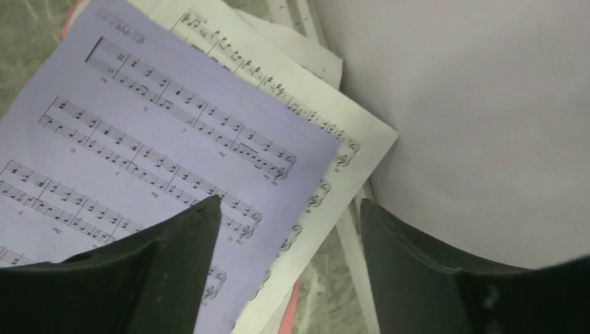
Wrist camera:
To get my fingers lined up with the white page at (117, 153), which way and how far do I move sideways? The off-center distance of the white page at (117, 153) from the gripper centerline is 5 in left.
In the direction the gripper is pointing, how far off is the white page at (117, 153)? The forward offset of the white page at (117, 153) from the gripper's fingertips along the approach axis is 3 in.
